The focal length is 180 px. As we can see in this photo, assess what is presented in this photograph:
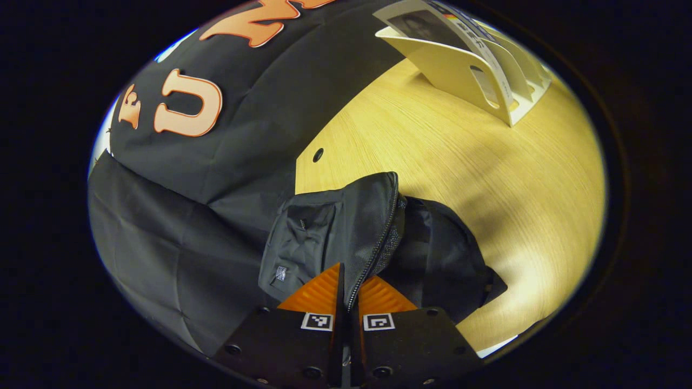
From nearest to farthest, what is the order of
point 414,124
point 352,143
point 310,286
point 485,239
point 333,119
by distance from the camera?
point 310,286
point 485,239
point 414,124
point 352,143
point 333,119

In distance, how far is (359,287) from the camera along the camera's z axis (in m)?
0.10

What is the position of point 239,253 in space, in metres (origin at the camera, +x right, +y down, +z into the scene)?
(-0.477, 0.283, 0.636)

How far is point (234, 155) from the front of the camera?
0.56 metres

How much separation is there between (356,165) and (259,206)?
68.4 cm

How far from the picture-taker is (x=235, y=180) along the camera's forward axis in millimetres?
677

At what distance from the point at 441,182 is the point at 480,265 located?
13.9 cm

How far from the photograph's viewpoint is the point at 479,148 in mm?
180

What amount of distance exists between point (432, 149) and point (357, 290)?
24.9 centimetres

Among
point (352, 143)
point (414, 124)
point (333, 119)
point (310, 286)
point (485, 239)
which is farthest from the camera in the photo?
point (333, 119)

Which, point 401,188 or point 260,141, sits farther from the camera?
point 260,141

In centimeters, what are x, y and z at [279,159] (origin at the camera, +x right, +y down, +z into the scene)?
(-27.5, -18.5, 66.7)

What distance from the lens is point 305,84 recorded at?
41.2 centimetres

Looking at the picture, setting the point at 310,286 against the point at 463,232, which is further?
the point at 463,232

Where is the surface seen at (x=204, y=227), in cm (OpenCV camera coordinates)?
(-66.1, 15.4, 60.0)

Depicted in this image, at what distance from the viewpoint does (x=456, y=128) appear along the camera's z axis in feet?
0.70

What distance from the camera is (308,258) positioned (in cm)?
27.8

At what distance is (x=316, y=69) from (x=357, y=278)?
0.57 metres

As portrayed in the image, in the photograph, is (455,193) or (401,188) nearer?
(455,193)

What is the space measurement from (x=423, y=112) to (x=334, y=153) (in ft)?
0.86

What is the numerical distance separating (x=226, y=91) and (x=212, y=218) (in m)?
0.67

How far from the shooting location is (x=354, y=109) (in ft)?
1.52

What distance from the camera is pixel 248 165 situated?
0.64 meters
